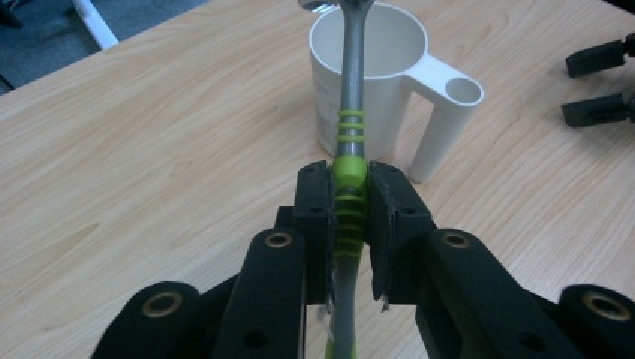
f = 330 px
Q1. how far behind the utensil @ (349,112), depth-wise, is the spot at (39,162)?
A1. Something like 6.8 in.

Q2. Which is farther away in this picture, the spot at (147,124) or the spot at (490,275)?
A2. That would be the spot at (147,124).

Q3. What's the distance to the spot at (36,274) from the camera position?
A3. 9.2 in from the camera.

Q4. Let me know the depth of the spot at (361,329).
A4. The depth is 8.3 in.

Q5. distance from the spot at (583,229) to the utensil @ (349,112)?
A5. Best guess: 9.4 in.

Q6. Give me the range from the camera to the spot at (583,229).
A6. Its depth is about 9.5 in.

